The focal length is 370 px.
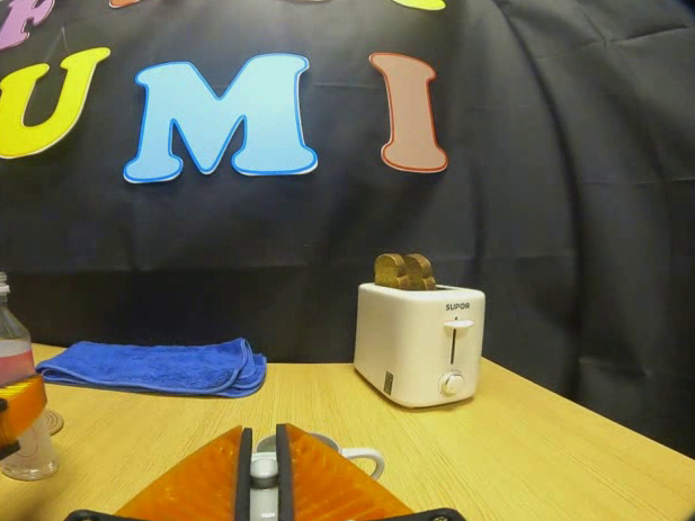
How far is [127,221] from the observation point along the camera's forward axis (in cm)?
57.6

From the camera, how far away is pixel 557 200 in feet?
2.230

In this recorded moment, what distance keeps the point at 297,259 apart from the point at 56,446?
1.696ft

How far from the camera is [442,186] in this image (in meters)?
0.731

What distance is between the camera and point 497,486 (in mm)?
246

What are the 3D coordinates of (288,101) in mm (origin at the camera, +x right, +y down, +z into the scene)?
(-97, -354, 636)

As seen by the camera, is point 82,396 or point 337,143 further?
point 337,143

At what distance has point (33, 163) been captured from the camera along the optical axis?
516mm

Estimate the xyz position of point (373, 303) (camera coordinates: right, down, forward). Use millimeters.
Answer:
(41, 73, 547)

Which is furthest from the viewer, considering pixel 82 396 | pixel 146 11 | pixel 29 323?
pixel 146 11

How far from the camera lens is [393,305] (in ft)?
1.547

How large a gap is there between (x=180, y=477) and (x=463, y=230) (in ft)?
2.398

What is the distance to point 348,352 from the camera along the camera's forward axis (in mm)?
683

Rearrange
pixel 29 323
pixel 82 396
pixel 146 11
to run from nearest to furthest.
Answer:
pixel 82 396
pixel 29 323
pixel 146 11

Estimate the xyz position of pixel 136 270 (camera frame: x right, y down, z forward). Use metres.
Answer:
(-0.387, 0.019, 0.582)

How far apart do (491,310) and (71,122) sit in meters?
0.999

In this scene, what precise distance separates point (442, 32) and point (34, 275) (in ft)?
3.905

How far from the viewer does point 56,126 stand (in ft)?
1.715

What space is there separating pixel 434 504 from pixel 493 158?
2.468 feet

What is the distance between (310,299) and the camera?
662mm

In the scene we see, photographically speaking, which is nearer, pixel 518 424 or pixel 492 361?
pixel 518 424

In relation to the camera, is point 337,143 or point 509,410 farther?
point 337,143

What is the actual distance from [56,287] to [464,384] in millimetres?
752
